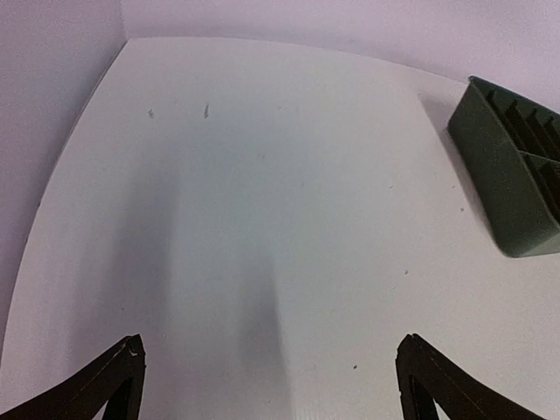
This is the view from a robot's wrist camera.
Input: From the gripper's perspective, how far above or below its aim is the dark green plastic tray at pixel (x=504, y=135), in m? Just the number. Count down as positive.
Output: -0.049
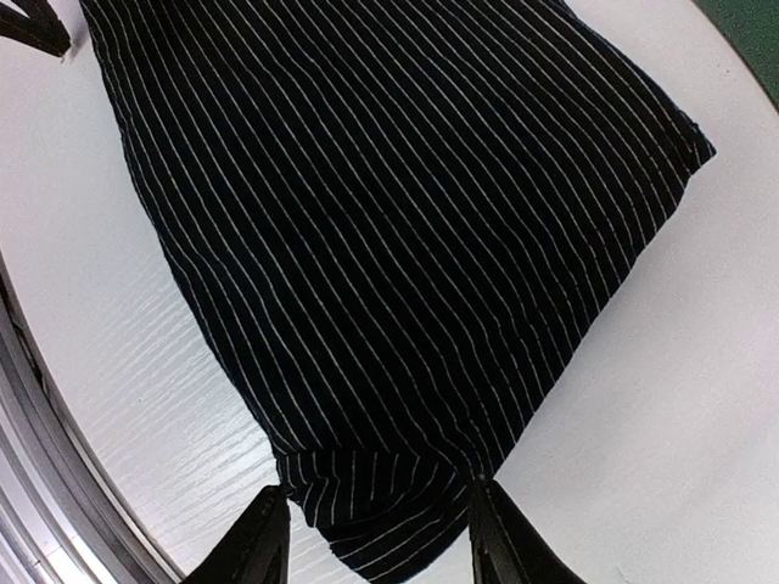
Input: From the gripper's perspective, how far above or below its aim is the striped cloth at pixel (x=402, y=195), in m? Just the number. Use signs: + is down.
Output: -0.059
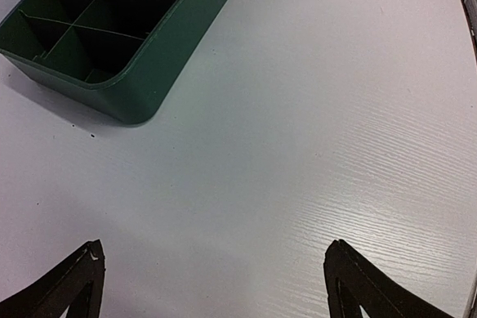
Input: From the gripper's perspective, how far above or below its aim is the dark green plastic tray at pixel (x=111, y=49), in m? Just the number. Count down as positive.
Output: -0.037
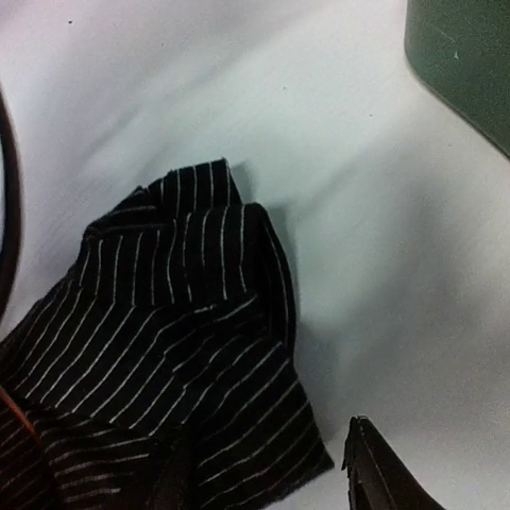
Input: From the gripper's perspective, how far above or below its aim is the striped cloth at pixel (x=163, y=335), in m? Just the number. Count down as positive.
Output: -0.019
